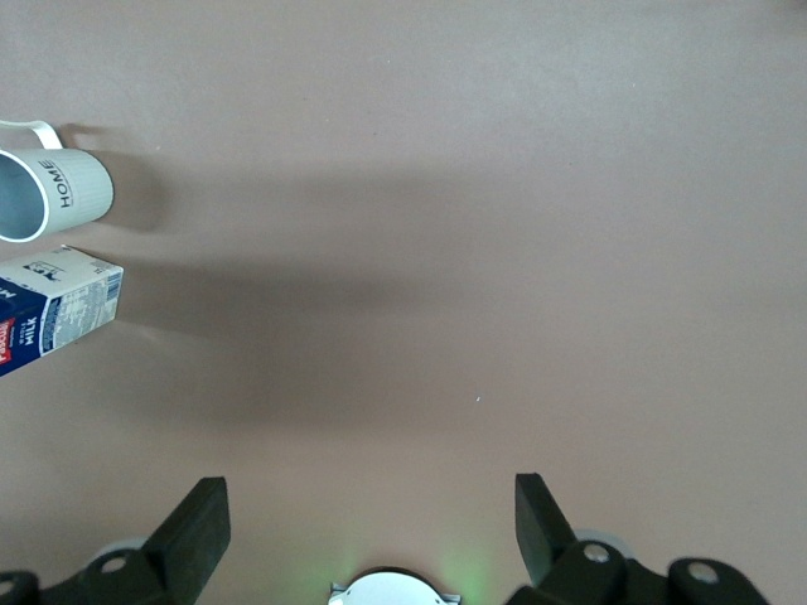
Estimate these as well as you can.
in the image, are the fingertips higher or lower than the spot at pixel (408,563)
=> The fingertips are higher in the image.
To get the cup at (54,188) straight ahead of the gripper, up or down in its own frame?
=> You'd move up.
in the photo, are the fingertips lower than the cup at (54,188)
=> Yes.
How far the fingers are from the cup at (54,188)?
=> 0.450 m, roughly.
